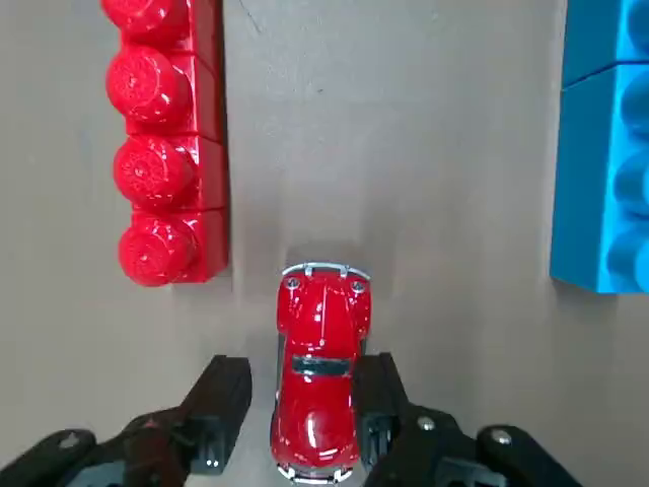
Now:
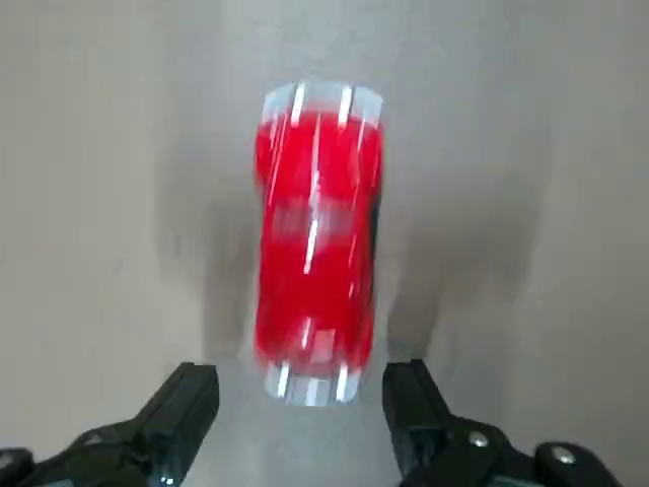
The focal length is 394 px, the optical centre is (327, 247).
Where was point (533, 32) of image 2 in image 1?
[450, 369]
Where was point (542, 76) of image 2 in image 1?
[459, 395]
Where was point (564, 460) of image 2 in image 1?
on the gripper
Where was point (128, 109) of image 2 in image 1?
hidden
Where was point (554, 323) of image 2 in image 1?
out of view
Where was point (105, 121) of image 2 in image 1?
hidden
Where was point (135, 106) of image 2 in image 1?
hidden
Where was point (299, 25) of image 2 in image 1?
hidden
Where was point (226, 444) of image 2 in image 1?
out of view
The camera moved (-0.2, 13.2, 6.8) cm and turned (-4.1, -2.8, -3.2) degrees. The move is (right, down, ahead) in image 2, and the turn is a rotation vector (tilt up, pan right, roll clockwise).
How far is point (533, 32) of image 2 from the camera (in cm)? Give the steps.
Same point in image 1: (450, 369)
Lens distortion: small
Corrected for the turn = (450, 369) rotated by (4.1, 2.8, 3.2) degrees = (463, 348)
Shift in y = 348 - 32 = 316 px
Pixels from centre = 348 - 247 = 101 px
Depth = (focal length * move down - pixels from centre * move ahead) / shift = (394 * 13.2 - 101 * 6.8) / 316 = (5200.8 - 686.8) / 316 = 4514 / 316 = 14.3 cm
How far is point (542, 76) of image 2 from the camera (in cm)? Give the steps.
Same point in image 1: (459, 395)
Lens distortion: small
Corrected for the turn = (459, 395) rotated by (4.1, 2.8, 3.2) degrees = (470, 373)
Shift in y = 373 - 76 = 297 px
Pixels from centre = 373 - 247 = 126 px
Depth = (focal length * move down - pixels from centre * move ahead) / shift = (394 * 13.2 - 126 * 6.8) / 297 = (5200.8 - 856.8) / 297 = 4344 / 297 = 14.6 cm
